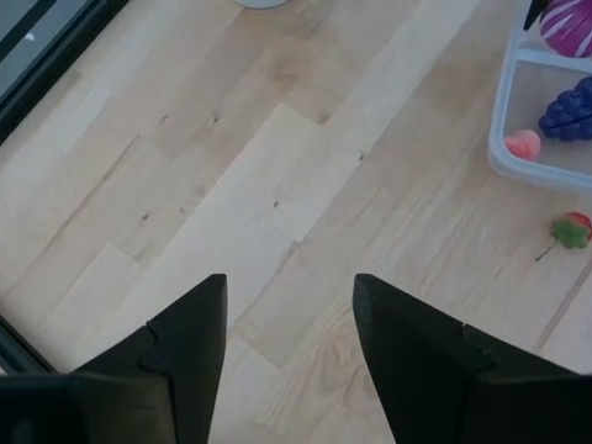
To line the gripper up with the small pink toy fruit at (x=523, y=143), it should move 194 millimeters right and 11 millimeters up.
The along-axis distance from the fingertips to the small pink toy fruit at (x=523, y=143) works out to 211 millimeters.
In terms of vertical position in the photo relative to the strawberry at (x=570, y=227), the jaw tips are further down.
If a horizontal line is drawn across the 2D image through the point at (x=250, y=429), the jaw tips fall above it.
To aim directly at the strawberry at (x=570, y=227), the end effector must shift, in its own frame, down.
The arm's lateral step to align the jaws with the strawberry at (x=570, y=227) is 224 millimeters right.
